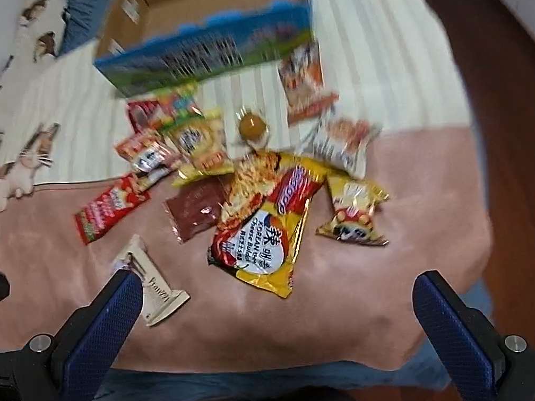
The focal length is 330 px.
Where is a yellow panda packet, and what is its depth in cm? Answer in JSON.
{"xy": [354, 209], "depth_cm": 37.3}
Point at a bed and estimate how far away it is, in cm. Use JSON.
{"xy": [226, 328], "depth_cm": 40.1}
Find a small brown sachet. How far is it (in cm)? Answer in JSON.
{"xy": [197, 206], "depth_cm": 44.4}
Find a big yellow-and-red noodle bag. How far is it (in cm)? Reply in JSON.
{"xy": [266, 222], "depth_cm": 39.8}
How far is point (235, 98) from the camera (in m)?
0.495
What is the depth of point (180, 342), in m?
0.405
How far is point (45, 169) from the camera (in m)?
0.496
